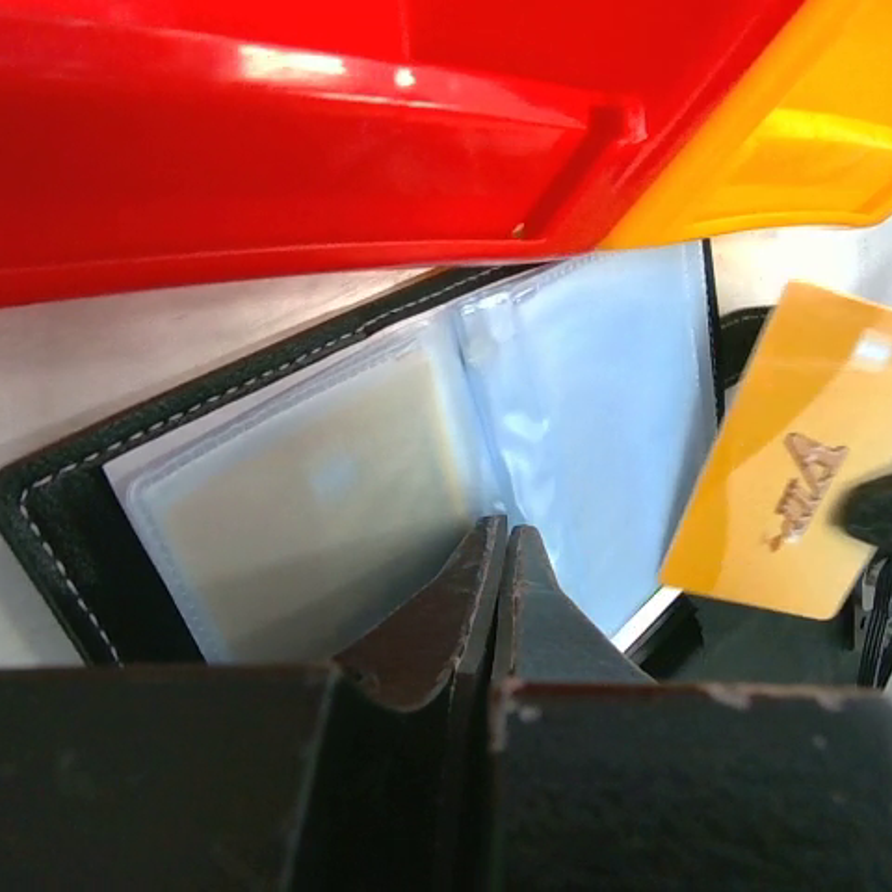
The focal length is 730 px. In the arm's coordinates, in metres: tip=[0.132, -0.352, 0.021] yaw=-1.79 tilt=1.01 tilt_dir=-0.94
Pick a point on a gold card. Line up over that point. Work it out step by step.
Gold card: at (814, 458)
Where the gripper would land: (496, 535)
Offset right in the picture ≈ 0.079 m
Offset up in the picture ≈ 0.010 m
Picture right, in the arm's axes = (cos(yaw), sin(yaw)) = (cos(-1.79), sin(-1.79)) = (-0.217, -0.976)
Picture up, in the arm's axes = (-sin(yaw), cos(yaw)) = (0.976, -0.217)
Move = offset right × picture right + offset up × picture up = 0.079 × (-0.217, -0.976) + 0.010 × (0.976, -0.217) = (-0.007, -0.079) m
Goal = tip + move = (0.132, -0.352) + (-0.007, -0.079) = (0.125, -0.431) m
Length of the move = √((-0.007)² + (-0.079)²) = 0.079 m
Lined up before the move (within 0.02 m)? 0.079 ≥ 0.02, so no
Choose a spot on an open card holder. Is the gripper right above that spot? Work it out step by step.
Open card holder: at (52, 511)
Where the gripper would land: (496, 535)
Offset right in the picture ≈ -0.077 m
Offset up in the picture ≈ 0.020 m
Picture right, in the arm's axes = (cos(yaw), sin(yaw)) = (cos(-1.79), sin(-1.79)) = (-0.217, -0.976)
Picture up, in the arm's axes = (-sin(yaw), cos(yaw)) = (0.976, -0.217)
Move = offset right × picture right + offset up × picture up = -0.077 × (-0.217, -0.976) + 0.020 × (0.976, -0.217) = (0.036, 0.071) m
Goal = tip + move = (0.132, -0.352) + (0.036, 0.071) = (0.168, -0.281) m
Length of the move = √(0.036² + 0.071²) = 0.080 m
Lined up (within 0.02 m)? 0.080 ≥ 0.02, so no
